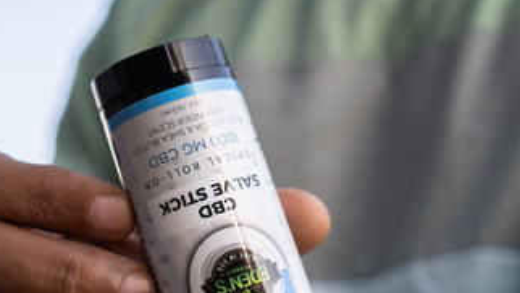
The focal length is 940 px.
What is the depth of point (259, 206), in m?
0.259
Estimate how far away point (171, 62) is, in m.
0.257
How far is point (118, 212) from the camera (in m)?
0.272
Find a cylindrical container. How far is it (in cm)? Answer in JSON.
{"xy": [215, 235], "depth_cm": 25.3}
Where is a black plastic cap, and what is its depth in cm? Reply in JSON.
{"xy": [159, 72], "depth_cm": 25.7}
